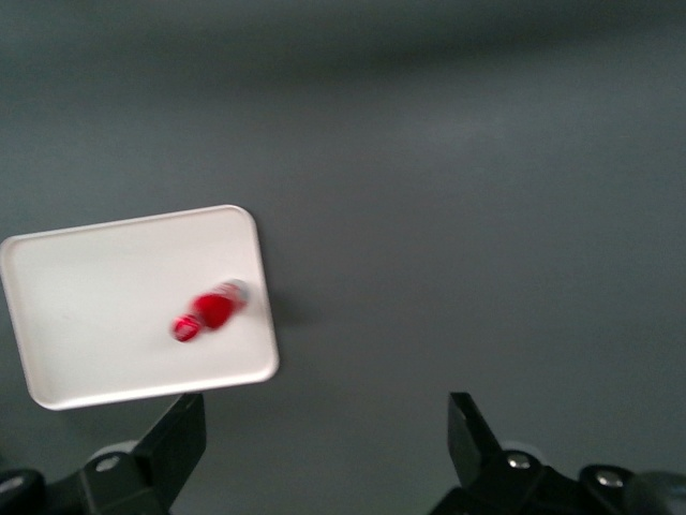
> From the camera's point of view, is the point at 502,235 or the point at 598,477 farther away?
the point at 502,235
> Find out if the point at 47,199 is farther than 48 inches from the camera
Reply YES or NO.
NO
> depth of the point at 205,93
22.7 inches
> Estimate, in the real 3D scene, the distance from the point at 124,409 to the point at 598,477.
26.6 inches
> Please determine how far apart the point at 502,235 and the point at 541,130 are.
6.2 inches
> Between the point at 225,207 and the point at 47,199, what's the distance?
10.2 inches
